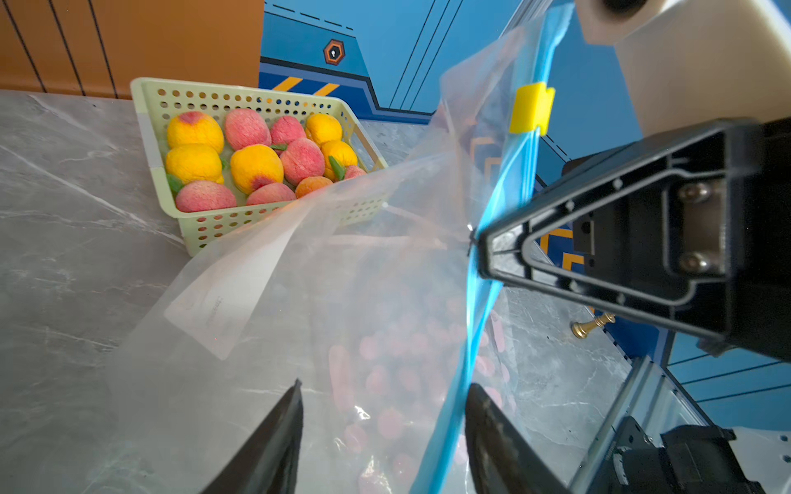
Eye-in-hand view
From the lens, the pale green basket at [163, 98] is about 35.5 cm away.
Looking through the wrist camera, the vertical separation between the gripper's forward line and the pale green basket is 8.2 cm up.
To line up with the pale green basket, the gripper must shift left.
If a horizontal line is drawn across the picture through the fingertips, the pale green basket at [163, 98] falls above it.
